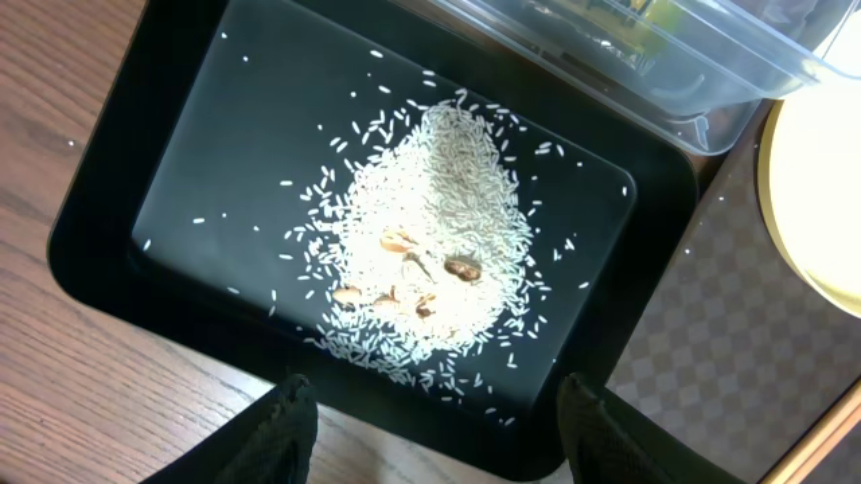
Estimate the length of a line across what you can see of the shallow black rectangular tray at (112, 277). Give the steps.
Physical span ~ 27.6 cm
Opposite edges: (109, 99), (636, 320)
Apparent span = sqrt((636 - 109)**2 + (320 - 99)**2) = 571 px
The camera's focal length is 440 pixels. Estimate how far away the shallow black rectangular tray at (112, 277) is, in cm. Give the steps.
Distance from the camera = focal length * physical span / apparent span = 440 * 27.6 / 571 = 21.3 cm
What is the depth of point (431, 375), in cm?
25.5
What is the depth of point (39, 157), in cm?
23.4
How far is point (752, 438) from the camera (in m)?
0.27
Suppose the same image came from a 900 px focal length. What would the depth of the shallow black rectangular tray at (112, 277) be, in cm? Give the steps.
Distance from the camera = focal length * physical span / apparent span = 900 * 27.6 / 571 = 43.5 cm
